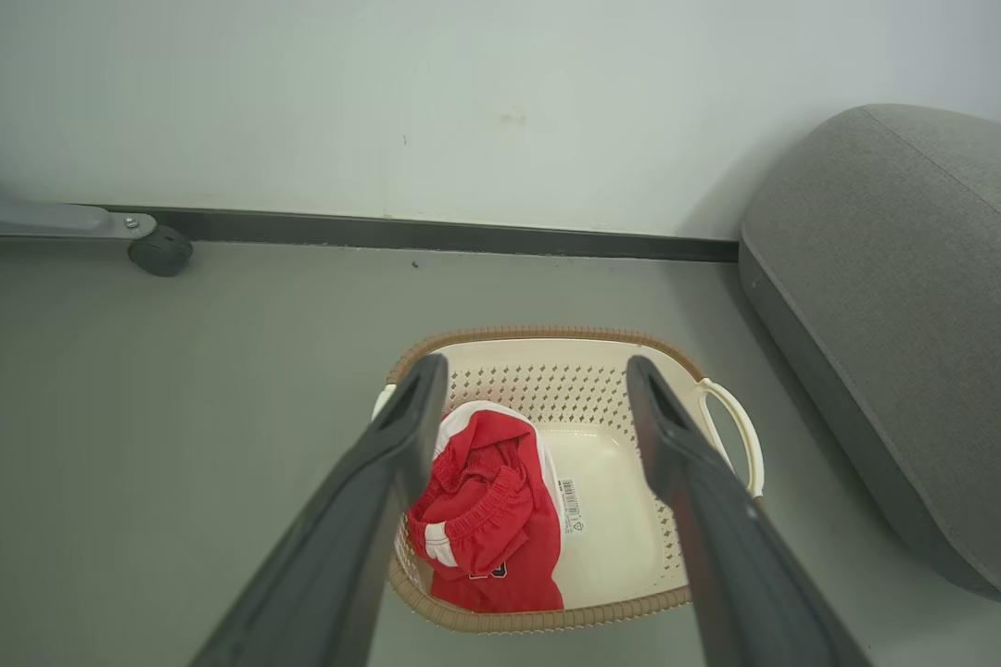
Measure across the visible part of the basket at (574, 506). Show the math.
Physical span ≈ 24.6 cm
Opposite edges: (560, 327), (584, 625)
Span in the image = √((584 − 560)² + (625 − 327)²) = 299 px
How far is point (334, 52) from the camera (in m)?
0.465
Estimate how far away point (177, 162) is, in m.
0.522
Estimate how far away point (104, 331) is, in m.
0.491
